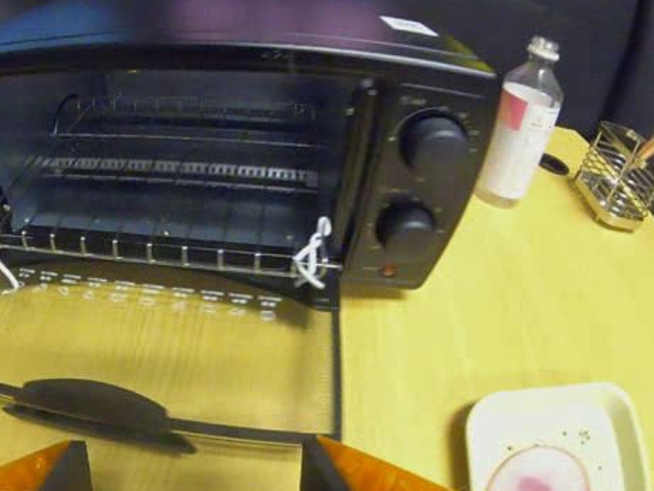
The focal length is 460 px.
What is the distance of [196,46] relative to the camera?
201mm

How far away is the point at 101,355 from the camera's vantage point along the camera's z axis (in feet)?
0.907

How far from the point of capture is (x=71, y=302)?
0.301 meters

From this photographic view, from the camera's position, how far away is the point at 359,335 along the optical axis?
0.322 metres

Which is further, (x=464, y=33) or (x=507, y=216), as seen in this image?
(x=464, y=33)

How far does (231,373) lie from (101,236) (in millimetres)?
139

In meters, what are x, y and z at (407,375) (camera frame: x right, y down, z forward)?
(0.059, 0.098, 0.303)

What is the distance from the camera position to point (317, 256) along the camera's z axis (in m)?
0.295

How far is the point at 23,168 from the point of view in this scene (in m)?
0.288

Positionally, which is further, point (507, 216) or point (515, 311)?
point (507, 216)

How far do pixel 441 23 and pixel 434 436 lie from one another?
0.719 m

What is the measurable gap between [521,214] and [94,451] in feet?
1.461

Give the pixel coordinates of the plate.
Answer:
[622, 422]

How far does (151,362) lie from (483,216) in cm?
34.0

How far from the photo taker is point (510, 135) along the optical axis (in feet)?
1.442

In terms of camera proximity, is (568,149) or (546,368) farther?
(568,149)

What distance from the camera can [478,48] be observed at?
74.0 centimetres

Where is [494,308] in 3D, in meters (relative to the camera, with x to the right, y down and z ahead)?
(0.137, 0.055, 0.355)

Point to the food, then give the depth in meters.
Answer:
(541, 478), 0.241 meters
